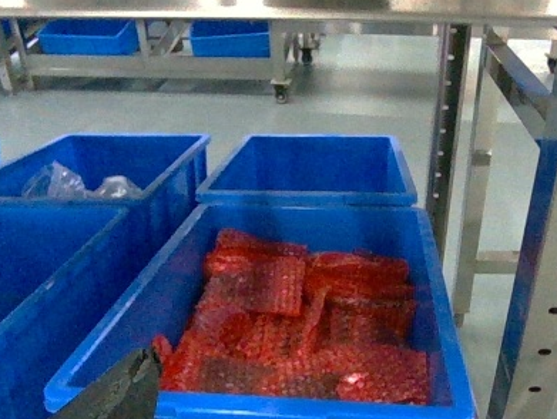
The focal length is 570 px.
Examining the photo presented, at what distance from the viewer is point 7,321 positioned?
58.2 centimetres

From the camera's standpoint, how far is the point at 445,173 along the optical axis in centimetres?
110.7

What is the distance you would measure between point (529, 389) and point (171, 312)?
16.92 inches

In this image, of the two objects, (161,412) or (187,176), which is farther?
(187,176)

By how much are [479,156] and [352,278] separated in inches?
16.98

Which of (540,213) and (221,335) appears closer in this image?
(540,213)

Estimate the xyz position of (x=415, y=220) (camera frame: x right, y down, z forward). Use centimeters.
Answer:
(20.6, 1.7, 84.8)

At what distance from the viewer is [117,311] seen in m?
0.590

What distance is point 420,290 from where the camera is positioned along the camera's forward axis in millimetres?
714

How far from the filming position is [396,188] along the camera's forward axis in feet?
3.391

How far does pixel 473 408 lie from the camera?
0.432 metres

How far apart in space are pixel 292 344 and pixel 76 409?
62.5cm

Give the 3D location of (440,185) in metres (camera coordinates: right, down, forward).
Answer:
(0.325, -0.047, 1.122)

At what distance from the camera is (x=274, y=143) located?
4.337 ft

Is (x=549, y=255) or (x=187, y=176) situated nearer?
(x=549, y=255)

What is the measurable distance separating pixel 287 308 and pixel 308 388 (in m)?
0.166

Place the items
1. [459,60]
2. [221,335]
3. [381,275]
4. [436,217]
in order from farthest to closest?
1. [436,217]
2. [459,60]
3. [381,275]
4. [221,335]

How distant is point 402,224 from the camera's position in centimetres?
86.5

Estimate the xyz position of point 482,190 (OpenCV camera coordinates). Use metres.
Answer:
(0.397, -0.037, 1.086)

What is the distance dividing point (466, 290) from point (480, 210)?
0.661ft

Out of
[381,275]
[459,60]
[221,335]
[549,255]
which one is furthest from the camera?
[459,60]

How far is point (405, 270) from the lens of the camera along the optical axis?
2.563 ft

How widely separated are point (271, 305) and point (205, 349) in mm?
135
